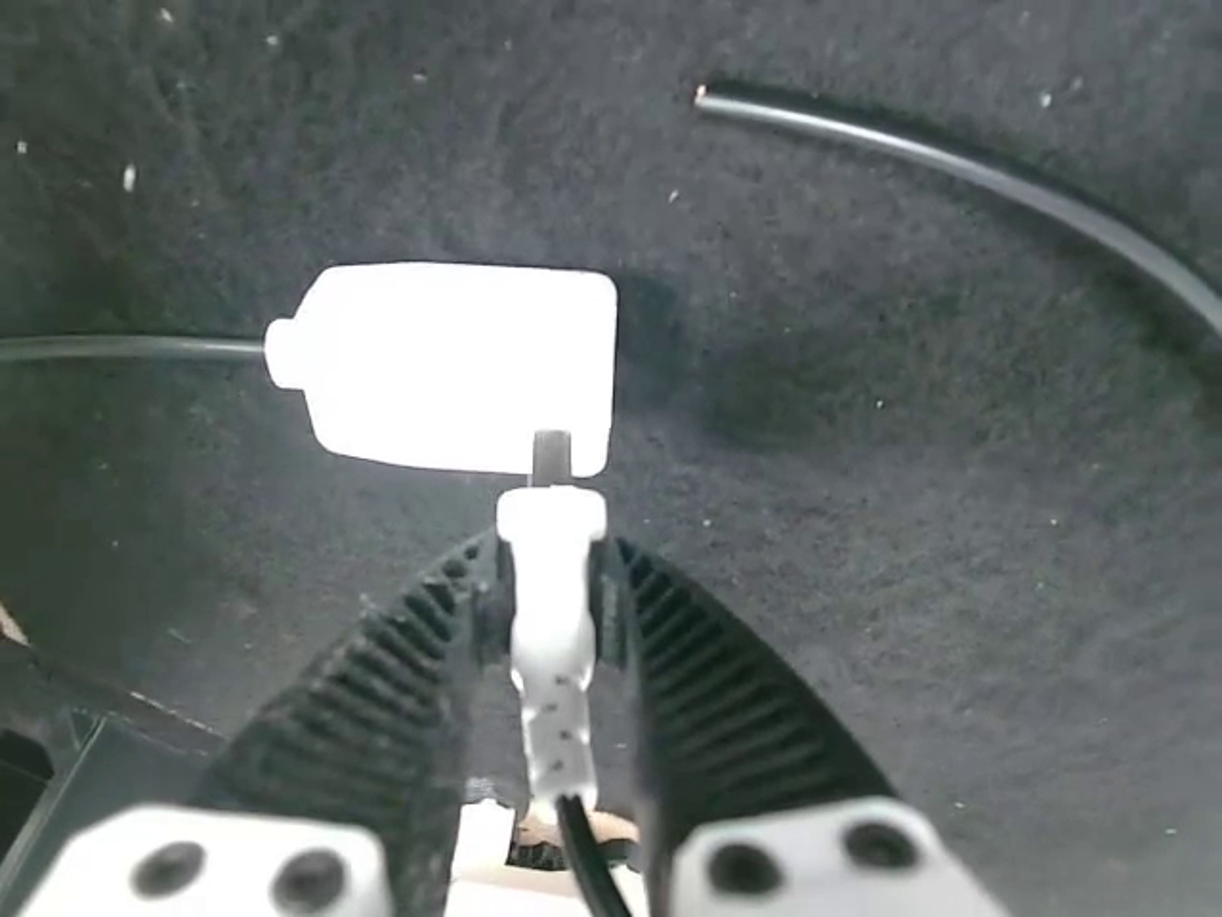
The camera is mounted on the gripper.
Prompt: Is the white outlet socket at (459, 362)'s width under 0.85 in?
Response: No

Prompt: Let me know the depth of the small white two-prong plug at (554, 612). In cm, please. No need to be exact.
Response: 12 cm

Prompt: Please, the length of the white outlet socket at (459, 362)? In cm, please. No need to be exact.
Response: 5 cm

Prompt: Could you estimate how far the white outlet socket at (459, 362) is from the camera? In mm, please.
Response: 128 mm

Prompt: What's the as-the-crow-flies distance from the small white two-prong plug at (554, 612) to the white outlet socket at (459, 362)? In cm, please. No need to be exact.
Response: 4 cm

